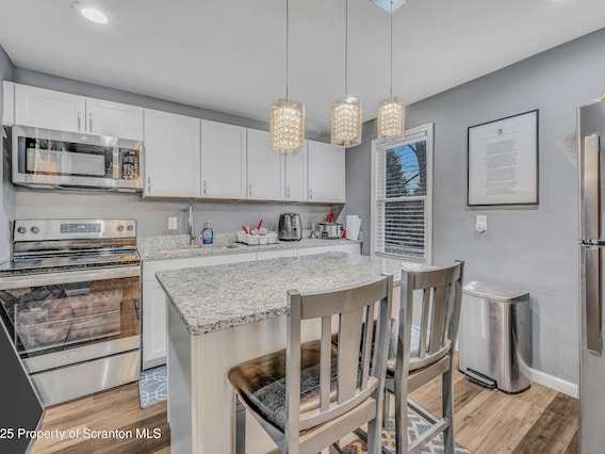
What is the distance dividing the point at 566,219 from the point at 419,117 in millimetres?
1637

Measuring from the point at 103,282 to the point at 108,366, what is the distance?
0.61 meters

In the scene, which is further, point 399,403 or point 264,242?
point 264,242

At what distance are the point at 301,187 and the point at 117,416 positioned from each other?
2.70 metres

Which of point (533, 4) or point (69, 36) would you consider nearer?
point (533, 4)

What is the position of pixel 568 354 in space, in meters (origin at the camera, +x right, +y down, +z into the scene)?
(1.87, 0.89, 2.01)

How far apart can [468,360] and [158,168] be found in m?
3.11

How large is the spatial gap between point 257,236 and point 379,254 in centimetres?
149

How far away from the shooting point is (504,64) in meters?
2.27

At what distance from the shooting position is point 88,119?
2.55 metres

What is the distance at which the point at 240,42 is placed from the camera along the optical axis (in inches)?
81.8

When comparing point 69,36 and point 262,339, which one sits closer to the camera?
point 262,339

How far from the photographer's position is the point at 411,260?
3165 mm

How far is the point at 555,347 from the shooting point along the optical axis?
2.07 metres

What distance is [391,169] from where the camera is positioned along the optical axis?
3.48 meters

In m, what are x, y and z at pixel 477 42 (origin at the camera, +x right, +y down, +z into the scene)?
(1.20, -1.27, 1.99)

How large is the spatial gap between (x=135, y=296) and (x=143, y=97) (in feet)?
6.26

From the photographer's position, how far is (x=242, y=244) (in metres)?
3.34

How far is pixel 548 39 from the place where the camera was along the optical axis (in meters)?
1.96

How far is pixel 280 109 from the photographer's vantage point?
159cm

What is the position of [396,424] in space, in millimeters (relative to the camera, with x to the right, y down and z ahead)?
(367, 764, 1138)

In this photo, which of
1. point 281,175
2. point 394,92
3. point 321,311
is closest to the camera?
point 321,311

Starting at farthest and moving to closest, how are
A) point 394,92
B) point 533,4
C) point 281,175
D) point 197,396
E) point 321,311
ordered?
1. point 281,175
2. point 394,92
3. point 533,4
4. point 197,396
5. point 321,311
